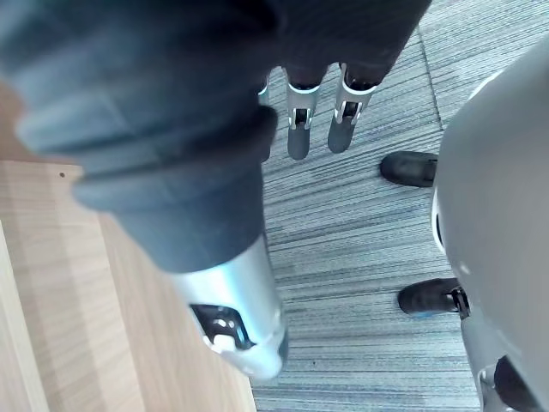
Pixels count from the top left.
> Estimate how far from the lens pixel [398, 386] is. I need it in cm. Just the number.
59.1
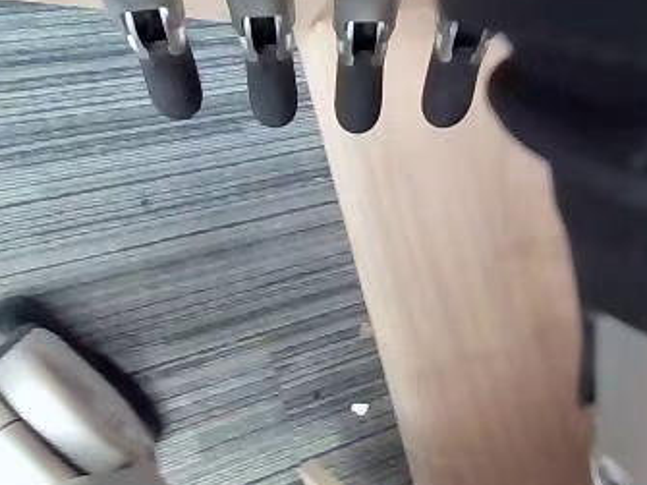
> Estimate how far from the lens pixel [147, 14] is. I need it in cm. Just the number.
13.4
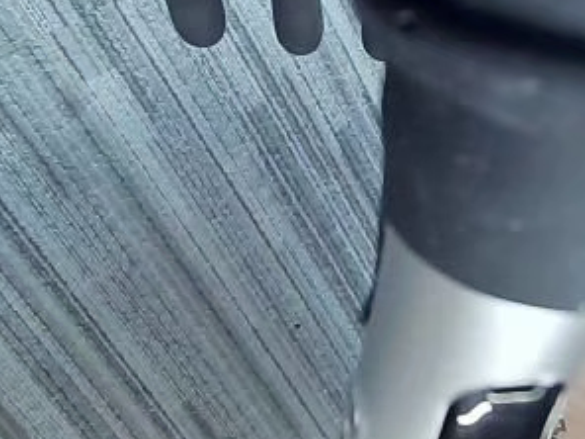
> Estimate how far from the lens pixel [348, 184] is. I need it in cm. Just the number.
69.2
